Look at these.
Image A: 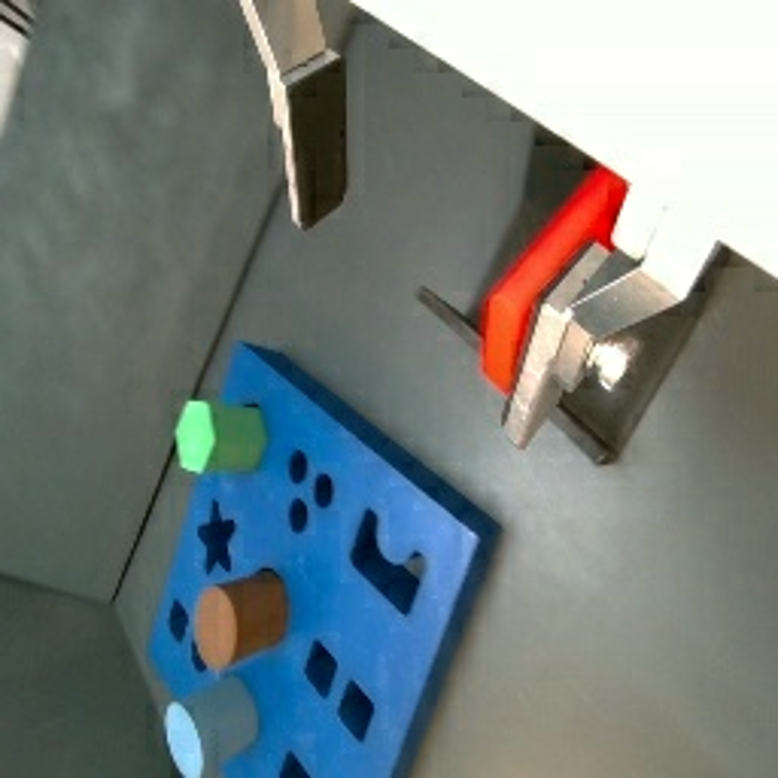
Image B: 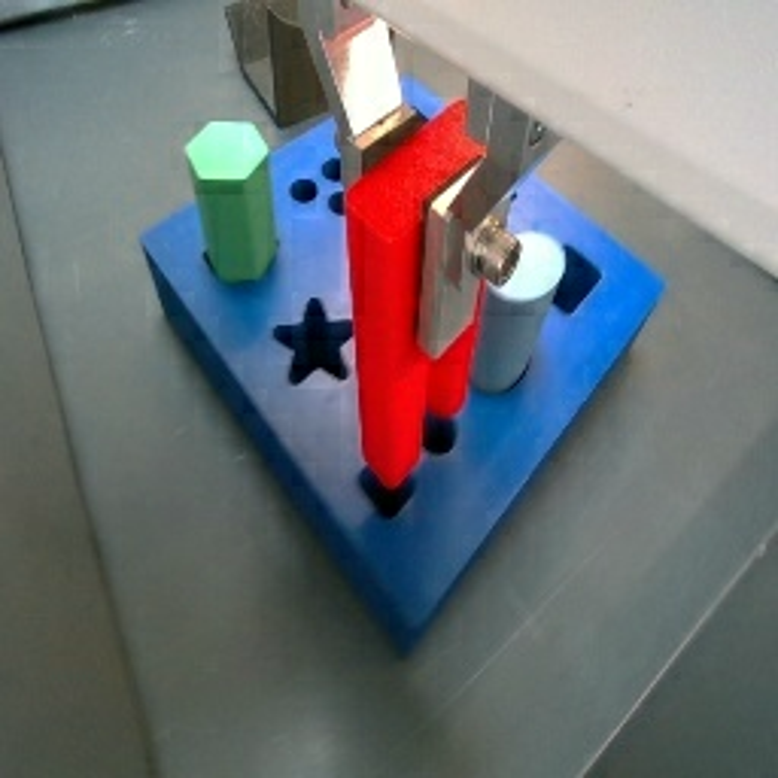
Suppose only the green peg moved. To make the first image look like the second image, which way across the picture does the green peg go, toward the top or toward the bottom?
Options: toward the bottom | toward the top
toward the top

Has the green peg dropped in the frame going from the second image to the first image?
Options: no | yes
yes

